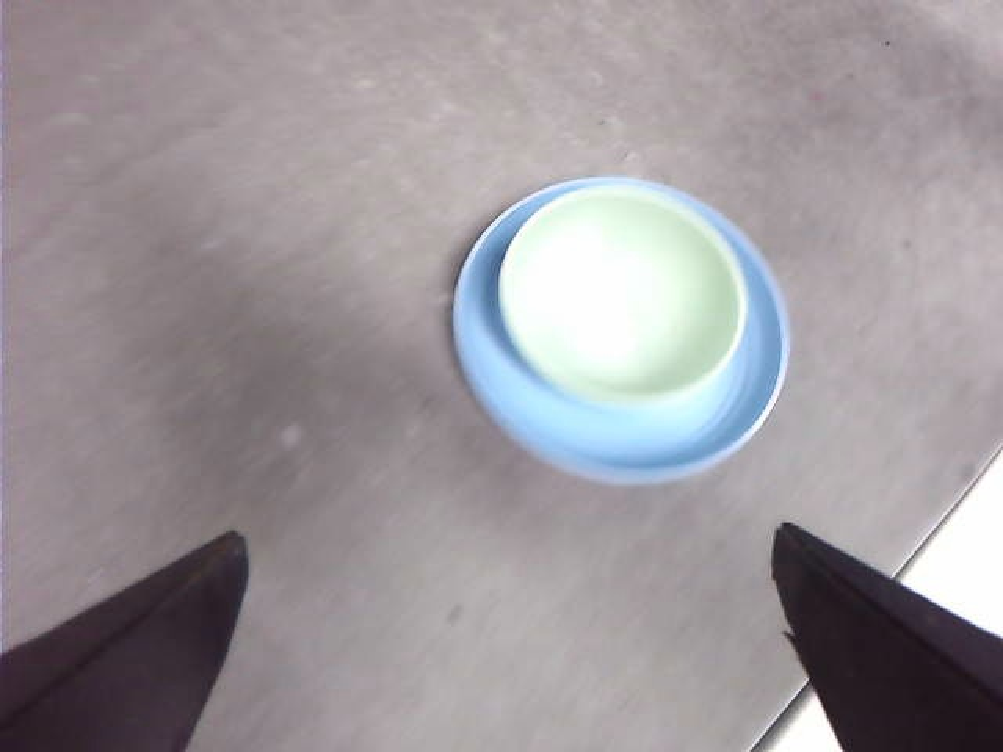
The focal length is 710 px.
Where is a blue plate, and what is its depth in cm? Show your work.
Pixel: (601, 442)
Endpoints: (469, 254), (772, 405)
Span in the image = sqrt((772 - 469)^2 + (405 - 254)^2) = 339 px
Actual span ≈ 20.2 cm
Distance from the camera = focal length * actual span / span in the image = 710 * 20.2 / 339 = 42.3 cm
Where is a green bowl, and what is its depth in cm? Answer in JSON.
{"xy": [621, 290], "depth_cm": 45.8}
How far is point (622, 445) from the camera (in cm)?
41.5
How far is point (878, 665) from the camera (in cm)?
9.1
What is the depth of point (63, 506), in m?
0.384
